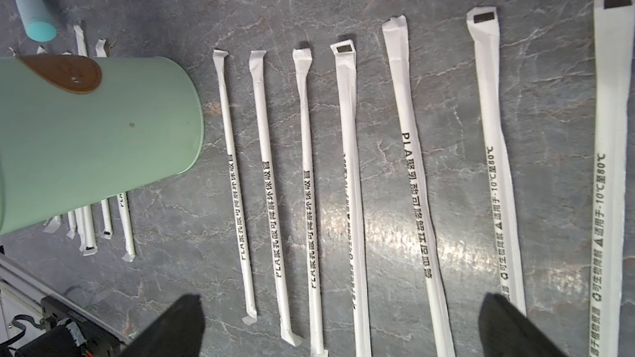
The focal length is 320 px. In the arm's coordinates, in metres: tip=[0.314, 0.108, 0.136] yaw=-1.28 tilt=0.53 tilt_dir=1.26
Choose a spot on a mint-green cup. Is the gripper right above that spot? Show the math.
Mint-green cup: pixel (19, 150)
Spot straight below the gripper: (424, 188)
Offset right in the image ≈ -0.200 m
Offset up in the image ≈ 0.024 m
Image right, in the arm's axes = (cos(yaw), sin(yaw)) = (cos(-1.28), sin(-1.28)) = (0.287, -0.958)
Image up, in the arm's axes = (-sin(yaw), cos(yaw)) = (0.958, 0.287)
Move = offset right · image right + offset up · image up = -0.200 · (0.287, -0.958) + 0.024 · (0.958, 0.287) = (-0.034, 0.198) m
New position = tip + move = (0.314, 0.108) + (-0.034, 0.198) = (0.280, 0.306) m
Distance to move = √((-0.034)² + 0.198²) = 0.201 m
Lined up (within 0.02 m)? 0.201 ≥ 0.02, so no
